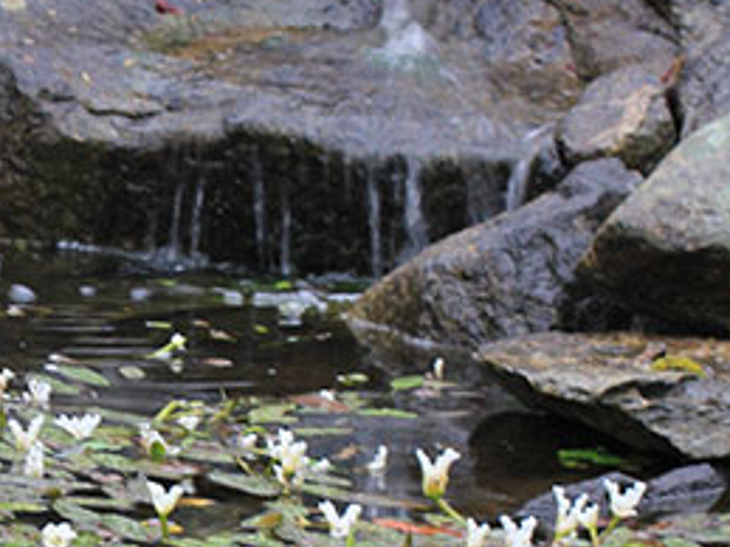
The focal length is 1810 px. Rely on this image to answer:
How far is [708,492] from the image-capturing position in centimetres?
605

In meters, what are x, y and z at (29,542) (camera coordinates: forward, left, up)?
(4.74, 0.89, -0.72)

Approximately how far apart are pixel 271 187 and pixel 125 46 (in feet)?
5.40

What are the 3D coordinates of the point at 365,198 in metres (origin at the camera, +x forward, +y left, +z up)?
(9.90, 0.00, 0.41)

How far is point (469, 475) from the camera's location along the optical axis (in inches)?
244

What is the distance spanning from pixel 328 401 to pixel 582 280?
154 cm

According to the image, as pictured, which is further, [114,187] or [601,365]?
[114,187]

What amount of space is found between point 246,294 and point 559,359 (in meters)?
2.89

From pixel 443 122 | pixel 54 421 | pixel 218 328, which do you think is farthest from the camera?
pixel 443 122

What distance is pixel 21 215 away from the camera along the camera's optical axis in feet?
35.0

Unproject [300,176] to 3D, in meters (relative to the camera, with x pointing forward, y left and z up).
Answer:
(9.99, 0.36, 0.53)

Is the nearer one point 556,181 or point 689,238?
point 689,238

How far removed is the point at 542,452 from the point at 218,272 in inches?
154

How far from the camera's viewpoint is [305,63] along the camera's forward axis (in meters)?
10.8

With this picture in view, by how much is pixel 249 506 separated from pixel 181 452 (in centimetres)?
54

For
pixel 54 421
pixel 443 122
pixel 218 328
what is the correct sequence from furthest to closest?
1. pixel 443 122
2. pixel 218 328
3. pixel 54 421

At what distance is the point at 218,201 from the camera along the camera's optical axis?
1024cm

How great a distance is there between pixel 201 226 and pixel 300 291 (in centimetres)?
102

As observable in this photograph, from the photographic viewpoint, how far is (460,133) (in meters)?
9.92

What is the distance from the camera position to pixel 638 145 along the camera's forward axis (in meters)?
9.20

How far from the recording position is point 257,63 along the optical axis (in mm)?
10843

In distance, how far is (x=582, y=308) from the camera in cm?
790

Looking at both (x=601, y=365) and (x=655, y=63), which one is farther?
(x=655, y=63)
